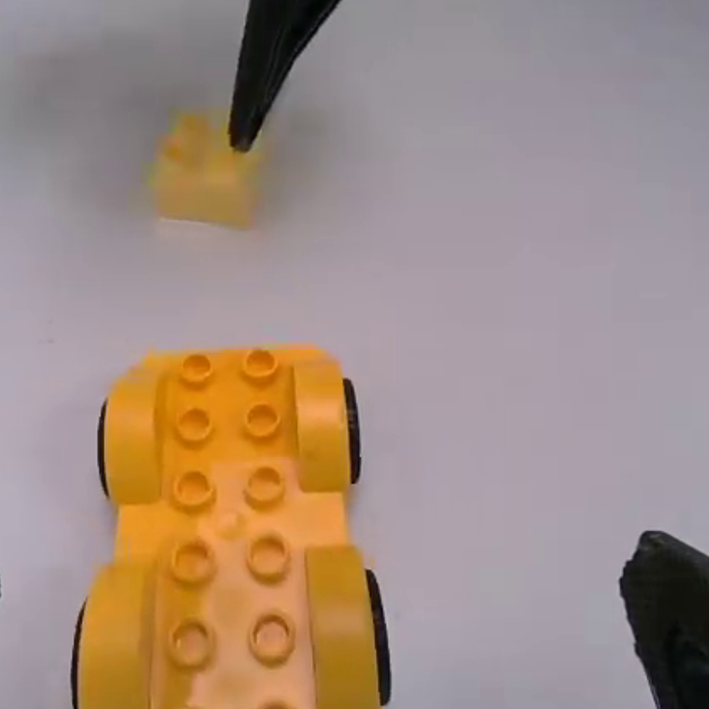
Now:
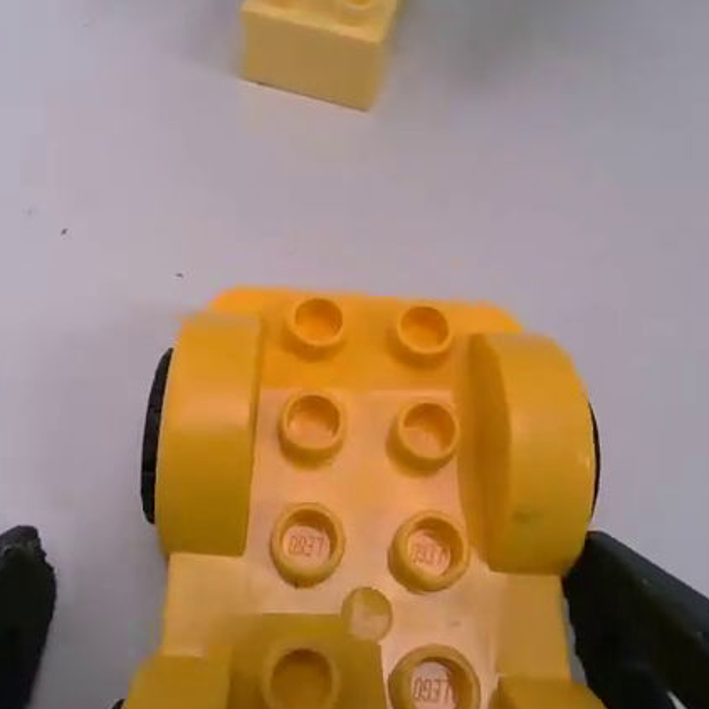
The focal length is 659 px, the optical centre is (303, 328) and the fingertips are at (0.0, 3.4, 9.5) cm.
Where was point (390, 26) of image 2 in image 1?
[250, 178]
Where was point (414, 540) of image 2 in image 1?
[255, 480]
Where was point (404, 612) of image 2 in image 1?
[250, 519]
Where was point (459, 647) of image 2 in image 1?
[282, 533]
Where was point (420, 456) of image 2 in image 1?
[257, 434]
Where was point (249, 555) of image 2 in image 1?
[162, 501]
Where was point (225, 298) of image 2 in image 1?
[144, 360]
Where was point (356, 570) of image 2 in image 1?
[223, 501]
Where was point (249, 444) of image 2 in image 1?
[155, 441]
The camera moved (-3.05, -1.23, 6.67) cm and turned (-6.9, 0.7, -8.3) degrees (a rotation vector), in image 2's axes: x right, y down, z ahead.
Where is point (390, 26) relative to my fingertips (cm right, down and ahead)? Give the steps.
In image 1: (250, 178)
Lens distortion: small
With the camera's turn undone = (250, 178) rotated by (6.9, -0.7, 8.3) degrees = (269, 85)
Parallax in x = 269 - 390 = -121 px
Pixels from centre = 269 - 303 = -34 px
Depth = (focal length * move right - pixels from centre * move ahead) / parallax = (659 * (-3.05) - (-34) * 6.67) / (-121) = (-2009.95 - (-226.78)) / (-121) = -1783.17 / (-121) = 14.7 cm
Right of the camera = (x - centre x) * depth / focal length = (390 - 303) * 14.7 / 659 = 1.9 cm
Down from the camera = (y - centre y) * depth / focal length = (26 - 328) * 14.7 / 659 = -6.7 cm
Offset = (right, down, depth) - fingertips = (1.9, -6.7, 14.7) - (0.0, 3.4, 9.5) = (1.9, -10.1, 5.2) cm
Between the fingers? no
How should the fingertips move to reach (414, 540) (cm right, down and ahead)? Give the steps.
In image 1: (255, 480)
Lens distortion: small
With the camera's turn undone = (255, 480) rotated by (6.9, -0.7, 8.3) degrees = (233, 390)
Parallax in x = 233 - 414 = -181 px
Pixels from centre = 233 - 303 = -70 px
Depth = (focal length * move right - pixels from centre * move ahead) / parallax = (659 * (-3.05) - (-70) * 6.67) / (-181) = (-2009.95 - (-466.9)) / (-181) = -1543.05 / (-181) = 8.5 cm
Right of the camera = (x - centre x) * depth / focal length = (414 - 303) * 8.5 / 659 = 1.4 cm
Down from the camera = (y - centre y) * depth / focal length = (540 - 328) * 8.5 / 659 = 2.7 cm
Offset = (right, down, depth) - fingertips = (1.4, 2.7, 8.5) - (0.0, 3.4, 9.5) = (1.4, -0.7, -1.0) cm
Between the fingers? maybe
